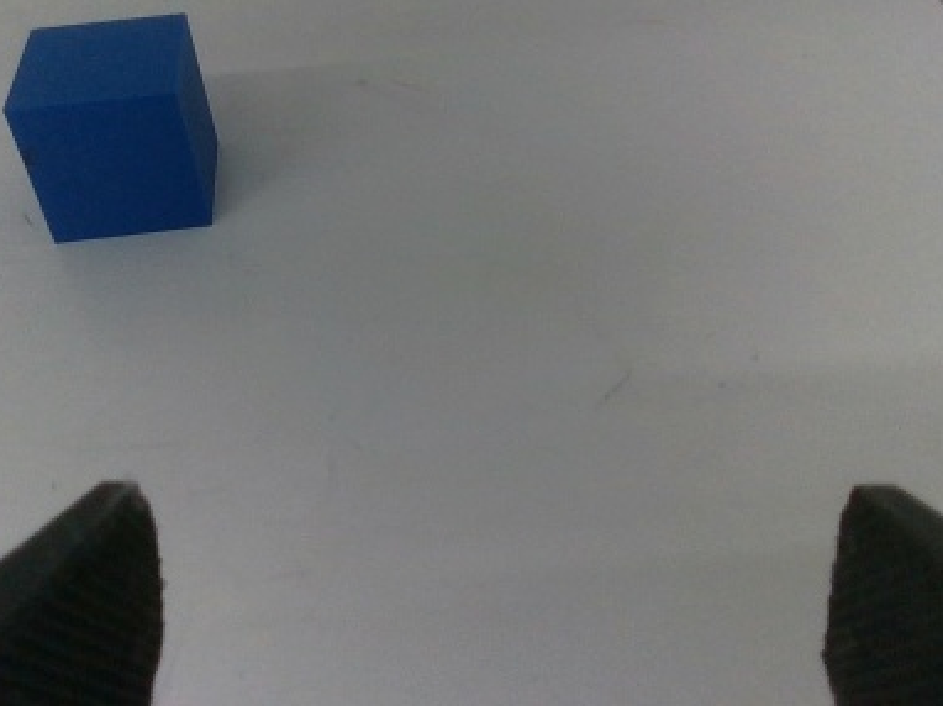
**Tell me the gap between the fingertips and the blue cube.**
About 25.6 cm from the blue cube.

